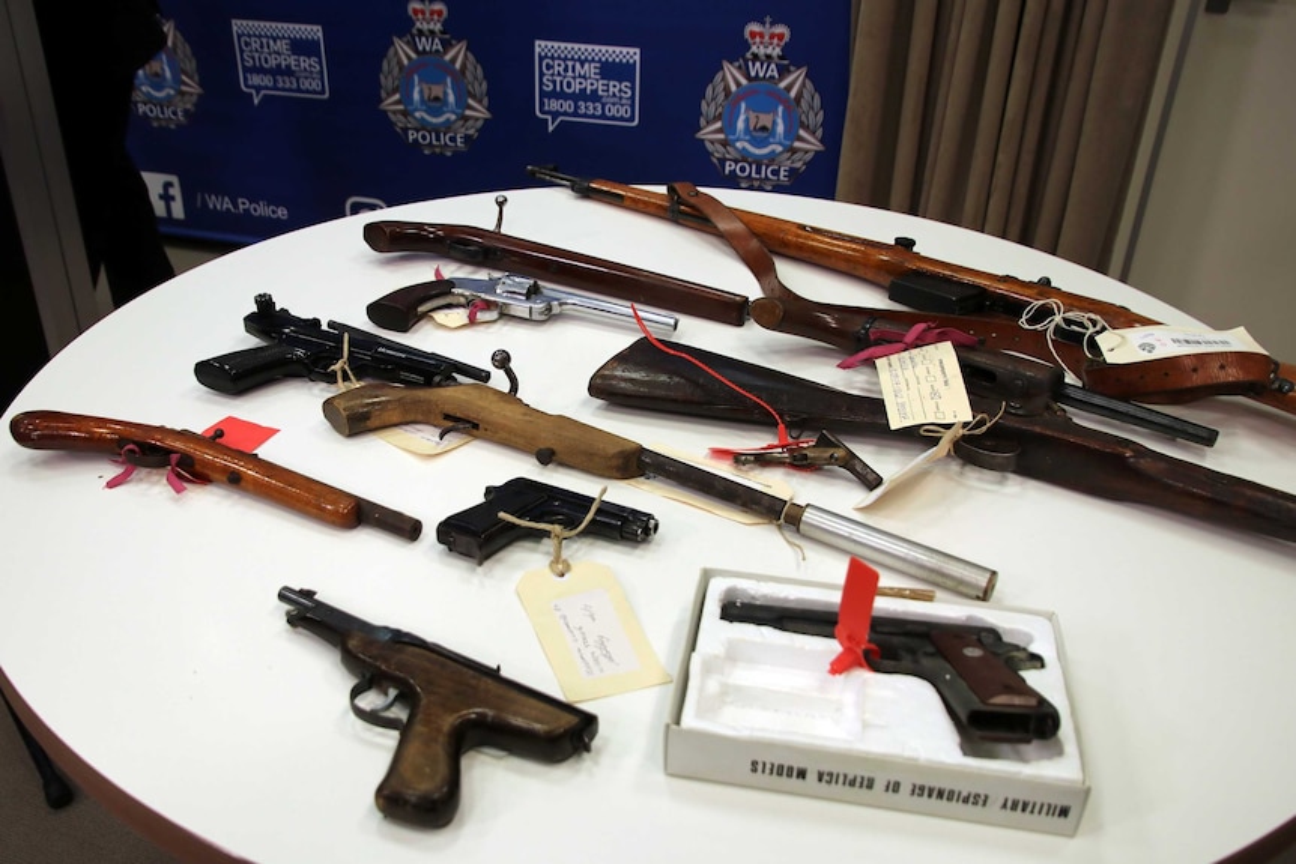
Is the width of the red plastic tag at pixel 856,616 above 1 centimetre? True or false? True.
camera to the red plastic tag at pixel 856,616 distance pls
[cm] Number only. 86.8
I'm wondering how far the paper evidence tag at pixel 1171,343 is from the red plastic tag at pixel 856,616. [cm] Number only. 52.3
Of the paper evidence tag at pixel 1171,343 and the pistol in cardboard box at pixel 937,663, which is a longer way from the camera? paper evidence tag
